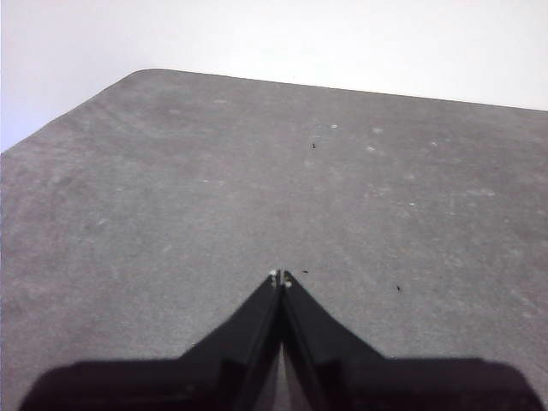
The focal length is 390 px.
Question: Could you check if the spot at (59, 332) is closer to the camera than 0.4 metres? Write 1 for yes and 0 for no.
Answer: 1

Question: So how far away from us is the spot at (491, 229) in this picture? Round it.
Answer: Close to 0.38 metres.

